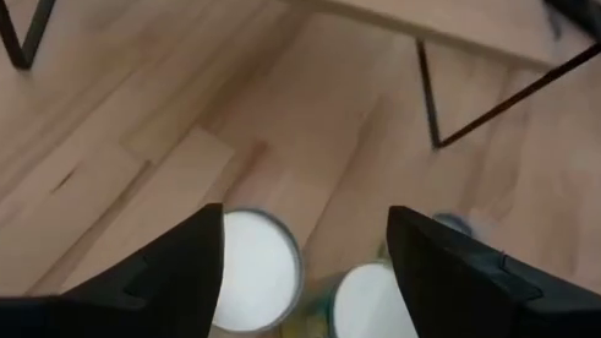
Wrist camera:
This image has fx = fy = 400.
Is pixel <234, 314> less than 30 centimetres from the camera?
yep
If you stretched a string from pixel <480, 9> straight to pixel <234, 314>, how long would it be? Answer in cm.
27.9 centimetres
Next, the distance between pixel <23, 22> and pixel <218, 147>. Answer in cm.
19.6 centimetres
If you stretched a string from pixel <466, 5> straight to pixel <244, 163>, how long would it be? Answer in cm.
21.5 centimetres
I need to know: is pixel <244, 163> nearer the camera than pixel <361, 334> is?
nope
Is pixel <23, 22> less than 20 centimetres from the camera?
nope
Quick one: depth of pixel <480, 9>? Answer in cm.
30.4 centimetres
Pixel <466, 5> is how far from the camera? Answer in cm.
29.9 centimetres
